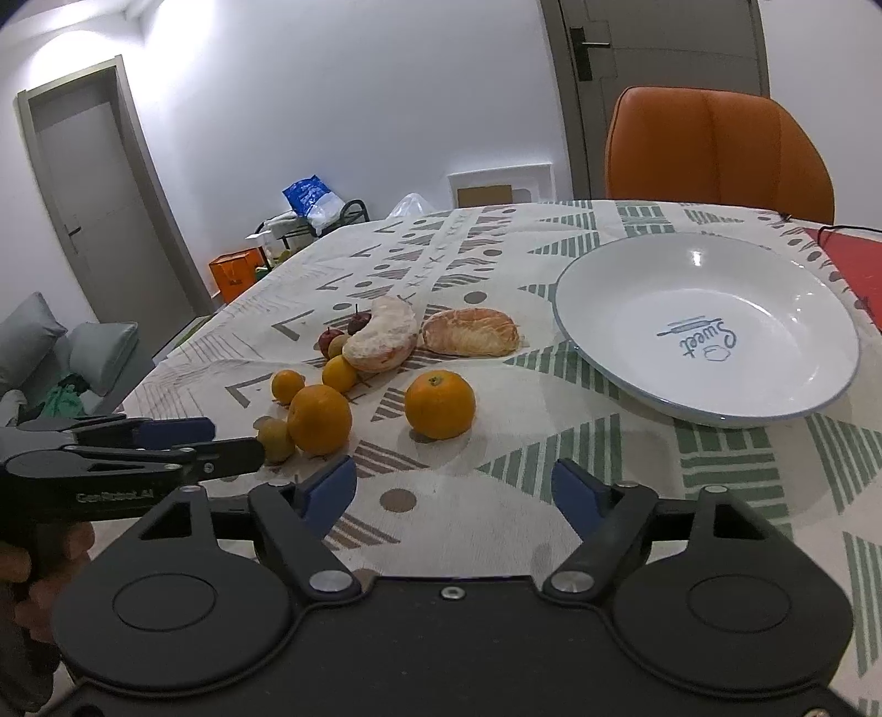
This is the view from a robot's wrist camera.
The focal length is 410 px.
- the white plate at 711,330 ↔ the large orange at 439,399 distance: 19 cm.
- object width the large orange at 439,399: 4 cm.
- the white plate depth: 24 cm.
